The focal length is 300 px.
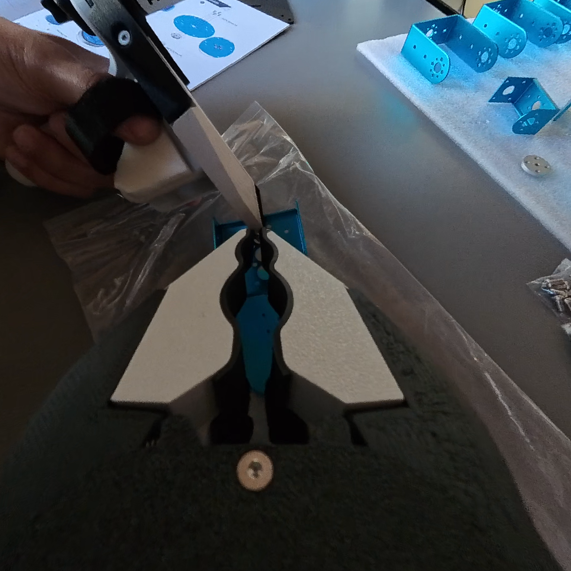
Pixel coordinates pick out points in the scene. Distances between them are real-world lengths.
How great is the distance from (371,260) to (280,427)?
114 millimetres

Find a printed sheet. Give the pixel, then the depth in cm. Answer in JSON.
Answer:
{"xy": [213, 34], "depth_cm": 28.8}

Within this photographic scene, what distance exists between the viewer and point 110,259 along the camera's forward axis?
179 mm

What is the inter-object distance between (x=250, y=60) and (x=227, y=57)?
0.078ft

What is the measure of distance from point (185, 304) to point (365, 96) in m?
0.280

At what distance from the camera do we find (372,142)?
0.249m

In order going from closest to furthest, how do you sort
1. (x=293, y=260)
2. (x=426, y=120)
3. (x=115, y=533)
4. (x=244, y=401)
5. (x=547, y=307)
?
(x=115, y=533) → (x=293, y=260) → (x=244, y=401) → (x=547, y=307) → (x=426, y=120)

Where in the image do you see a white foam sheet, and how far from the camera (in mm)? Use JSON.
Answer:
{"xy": [483, 138], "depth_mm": 258}

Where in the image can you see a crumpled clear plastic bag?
[270,154]

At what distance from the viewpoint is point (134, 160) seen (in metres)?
0.140

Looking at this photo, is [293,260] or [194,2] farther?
[194,2]

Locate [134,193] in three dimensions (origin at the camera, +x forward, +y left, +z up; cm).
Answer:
(14.2, 7.7, 4.7)

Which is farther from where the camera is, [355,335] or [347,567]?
[355,335]

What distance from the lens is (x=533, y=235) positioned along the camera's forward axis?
22.5cm

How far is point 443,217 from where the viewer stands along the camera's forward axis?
0.733 ft

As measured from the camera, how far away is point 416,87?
0.915 feet

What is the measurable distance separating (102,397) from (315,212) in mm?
175

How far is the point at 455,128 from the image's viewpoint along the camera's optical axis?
26.0 centimetres

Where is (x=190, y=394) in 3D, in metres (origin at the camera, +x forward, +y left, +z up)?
(0.066, 0.021, -0.023)

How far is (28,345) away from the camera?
0.154m
